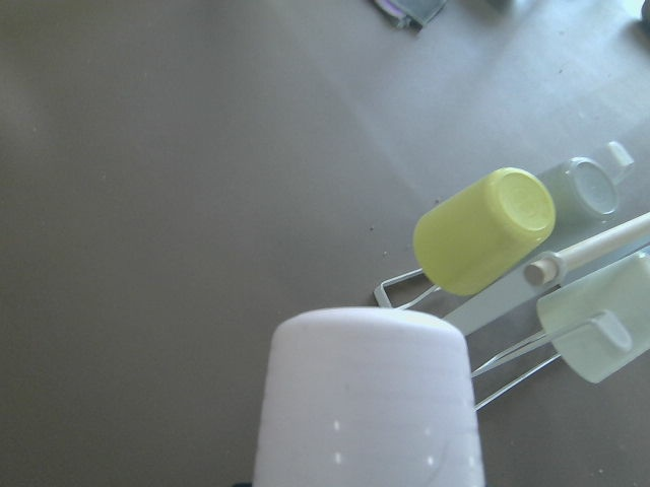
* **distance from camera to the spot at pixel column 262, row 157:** 46 cm
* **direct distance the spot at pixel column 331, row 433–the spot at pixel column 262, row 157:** 38 cm
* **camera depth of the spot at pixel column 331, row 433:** 11 cm
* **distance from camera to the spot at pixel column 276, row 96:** 51 cm
